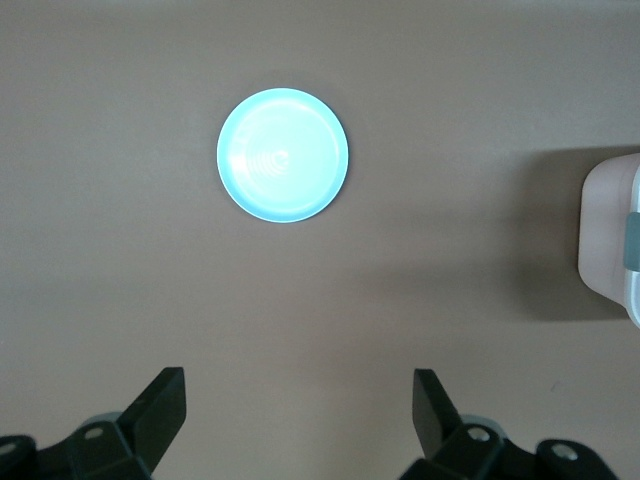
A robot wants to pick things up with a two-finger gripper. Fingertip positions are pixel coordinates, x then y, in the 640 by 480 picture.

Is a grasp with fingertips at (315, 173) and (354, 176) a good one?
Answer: Yes

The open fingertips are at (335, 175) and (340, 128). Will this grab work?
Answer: No

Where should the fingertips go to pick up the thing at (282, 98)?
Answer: [[302, 121], [318, 92]]

